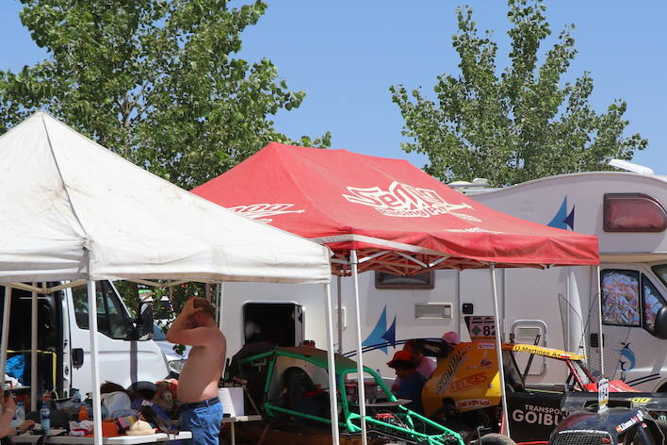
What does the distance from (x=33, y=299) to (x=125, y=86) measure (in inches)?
382

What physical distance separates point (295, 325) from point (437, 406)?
3.46 metres

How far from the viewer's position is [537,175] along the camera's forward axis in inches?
1309

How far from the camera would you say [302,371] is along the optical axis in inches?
461

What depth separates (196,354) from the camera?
32.5 feet

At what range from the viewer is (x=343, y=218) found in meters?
11.2

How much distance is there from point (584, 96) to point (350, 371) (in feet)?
78.9

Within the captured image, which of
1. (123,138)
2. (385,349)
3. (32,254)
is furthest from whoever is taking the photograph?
(123,138)

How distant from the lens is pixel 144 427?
9.76 meters

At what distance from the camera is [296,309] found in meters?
15.6

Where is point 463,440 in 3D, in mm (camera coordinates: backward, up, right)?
(-11351, -1913, 1133)

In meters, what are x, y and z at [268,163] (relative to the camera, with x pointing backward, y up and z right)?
(-12.53, 0.55, -0.61)

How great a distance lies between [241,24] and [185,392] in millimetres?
13572

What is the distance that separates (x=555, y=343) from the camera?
48.7 ft

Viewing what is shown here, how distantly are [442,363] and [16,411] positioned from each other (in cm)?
427

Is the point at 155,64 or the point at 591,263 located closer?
the point at 591,263

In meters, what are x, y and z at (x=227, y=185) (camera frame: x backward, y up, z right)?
(-12.71, 0.35, -1.01)

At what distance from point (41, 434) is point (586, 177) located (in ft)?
24.9

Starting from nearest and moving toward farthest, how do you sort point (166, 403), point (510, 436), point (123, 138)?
point (166, 403) < point (510, 436) < point (123, 138)

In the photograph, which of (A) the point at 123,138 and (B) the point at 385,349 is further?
(A) the point at 123,138

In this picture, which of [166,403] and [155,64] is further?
[155,64]

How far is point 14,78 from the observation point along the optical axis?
20759 millimetres

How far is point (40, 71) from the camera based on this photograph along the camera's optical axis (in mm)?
20960
